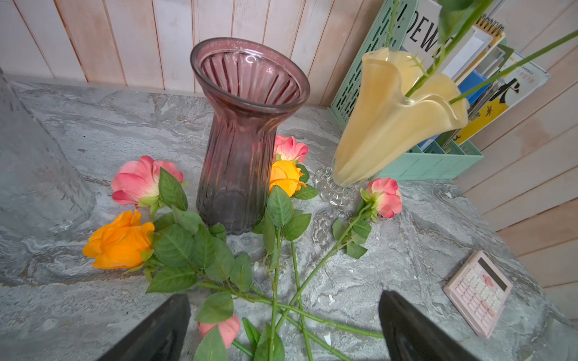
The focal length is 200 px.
distance from camera to the pink roses near (140,181)?
A) 26 cm B) 18 cm C) 37 cm D) 53 cm
A
Compute the depth of pixel (361,30) in camera coordinates.
A) 23 cm B) 48 cm C) 11 cm
B
If I'm looking through this camera, how far away is pixel (368,218)?
A) 39 cm B) 20 cm
A
How far into the scene is pixel (518,166), counting from the camera?
A) 16 cm B) 9 cm C) 28 cm D) 49 cm
D
Camera distance of pixel (345,134)?
A) 56 cm B) 31 cm
B
